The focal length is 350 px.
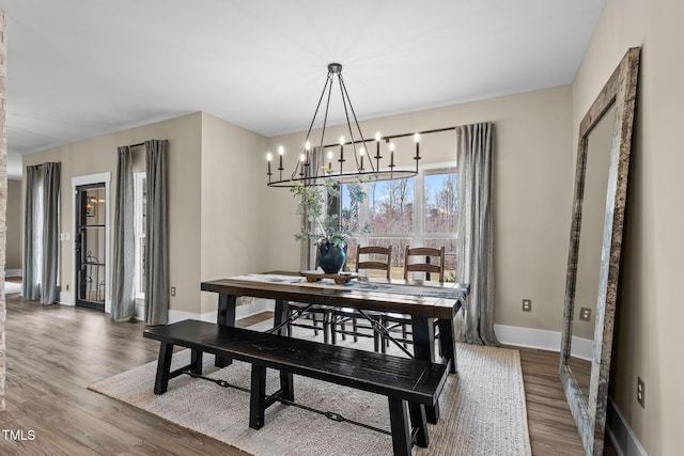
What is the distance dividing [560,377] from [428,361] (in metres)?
1.52

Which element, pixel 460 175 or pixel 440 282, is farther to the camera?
pixel 460 175

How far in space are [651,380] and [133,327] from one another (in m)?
5.03

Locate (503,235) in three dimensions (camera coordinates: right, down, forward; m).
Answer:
(1.76, 0.08, 3.79)

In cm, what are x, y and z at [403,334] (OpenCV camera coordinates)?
(57, 100, 325)

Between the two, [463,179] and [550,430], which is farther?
[463,179]

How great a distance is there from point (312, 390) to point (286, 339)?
0.56 metres

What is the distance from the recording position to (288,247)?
521 cm

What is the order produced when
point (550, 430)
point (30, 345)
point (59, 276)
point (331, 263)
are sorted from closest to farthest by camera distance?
point (550, 430)
point (331, 263)
point (30, 345)
point (59, 276)

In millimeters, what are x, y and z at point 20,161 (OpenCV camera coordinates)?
(-6730, -1388, 7289)

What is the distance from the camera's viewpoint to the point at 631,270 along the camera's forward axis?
1.89m

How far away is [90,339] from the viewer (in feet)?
12.8

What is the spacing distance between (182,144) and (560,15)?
419 centimetres

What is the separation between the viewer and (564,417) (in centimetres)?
230

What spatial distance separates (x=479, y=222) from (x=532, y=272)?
743mm

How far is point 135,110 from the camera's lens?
4.35 meters

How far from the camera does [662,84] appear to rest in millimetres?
1564

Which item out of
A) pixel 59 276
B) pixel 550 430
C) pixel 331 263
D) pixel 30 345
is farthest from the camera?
pixel 59 276

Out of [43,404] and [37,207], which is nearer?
[43,404]

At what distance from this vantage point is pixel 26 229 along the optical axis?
21.1 feet

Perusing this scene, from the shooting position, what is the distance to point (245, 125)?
495 cm

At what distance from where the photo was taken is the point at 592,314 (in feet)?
7.23

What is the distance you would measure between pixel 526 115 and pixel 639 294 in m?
2.50
